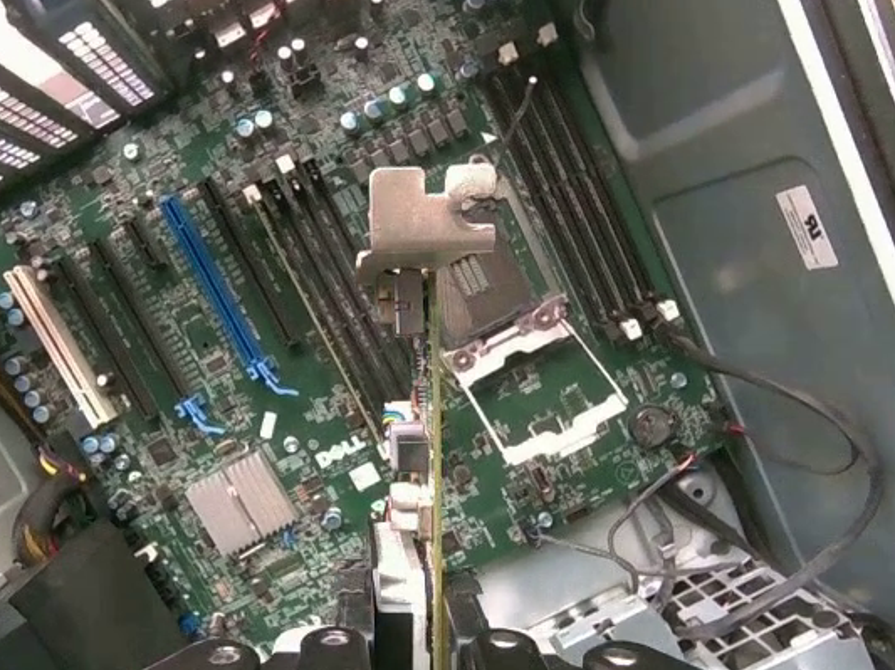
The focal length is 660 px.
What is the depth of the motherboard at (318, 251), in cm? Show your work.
True span ≈ 29.2 cm
Endpoints: (208, 64), (499, 559)
Span in pixels = √((499 - 208)² + (559 - 64)²) = 574 px
Depth = focal length × true span / span in pixels = 660 × 29.2 / 574 = 33.6 cm
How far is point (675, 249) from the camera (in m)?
0.321
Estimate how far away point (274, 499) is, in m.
0.339
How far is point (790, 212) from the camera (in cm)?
23.4
